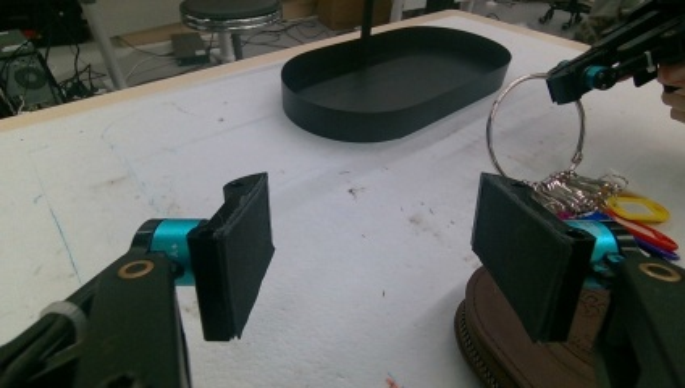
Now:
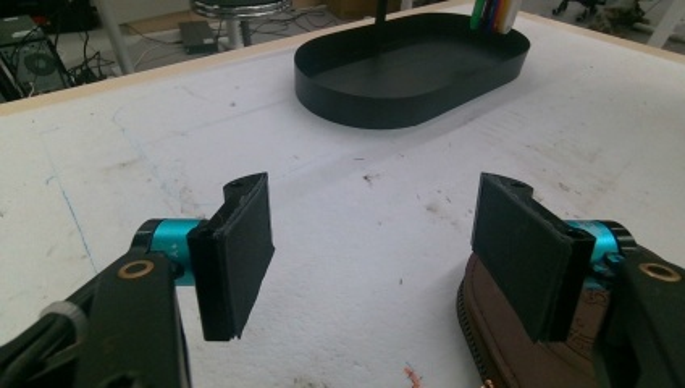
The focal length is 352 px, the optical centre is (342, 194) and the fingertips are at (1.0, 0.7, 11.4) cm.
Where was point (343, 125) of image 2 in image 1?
[329, 139]
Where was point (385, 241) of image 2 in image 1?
[369, 254]
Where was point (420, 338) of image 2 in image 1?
[402, 349]
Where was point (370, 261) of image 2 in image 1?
[354, 273]
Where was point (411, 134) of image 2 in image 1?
[395, 147]
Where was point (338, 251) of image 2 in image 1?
[323, 264]
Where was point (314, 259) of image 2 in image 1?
[299, 272]
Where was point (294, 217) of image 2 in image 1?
[280, 231]
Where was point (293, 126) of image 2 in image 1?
[279, 141]
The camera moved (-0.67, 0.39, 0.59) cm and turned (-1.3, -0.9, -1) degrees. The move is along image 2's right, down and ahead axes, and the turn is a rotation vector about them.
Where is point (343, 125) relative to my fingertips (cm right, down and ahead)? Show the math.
In image 1: (329, 139)
Lens distortion: small
Corrected for the turn = (329, 139) rotated by (1.3, 0.9, 1) degrees = (336, 131)
Shift in x = 336 - 343 = -7 px, too small to triangulate
Depth by eye ≈ 30.7 cm
Right of the camera = (x - centre x) × depth / focal length = (343 - 342) × 30.7 / 352 = 0.1 cm
Down from the camera = (y - centre y) × depth / focal length = (125 - 194) × 30.7 / 352 = -6.0 cm
Offset = (right, down, depth) - fingertips = (0.1, -6.0, 30.7) - (1.0, 0.7, 11.4) = (-0.9, -6.7, 19.3) cm
Between the fingers? no
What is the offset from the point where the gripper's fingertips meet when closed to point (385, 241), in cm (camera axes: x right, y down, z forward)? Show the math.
In image 1: (369, 254)
Lens distortion: small
Corrected for the turn = (369, 254) rotated by (1.3, 0.9, 1) degrees = (373, 246)
Shift in x = 373 - 385 = -12 px
Pixels from centre = 373 - 342 = 31 px
Depth = (focal length × move right - pixels from centre × move ahead) / shift = (352 × (-0.67) - 31 × 0.59) / (-12) = (-235.84 - 18.29) / (-12) = -254.13 / (-12) = 21.2 cm
Right of the camera = (x - centre x) × depth / focal length = (385 - 342) × 21.2 / 352 = 2.6 cm
Down from the camera = (y - centre y) × depth / focal length = (241 - 194) × 21.2 / 352 = 2.8 cm
Offset = (right, down, depth) - fingertips = (2.6, 2.8, 21.2) - (1.0, 0.7, 11.4) = (1.6, 2.1, 9.8) cm
Between the fingers? no
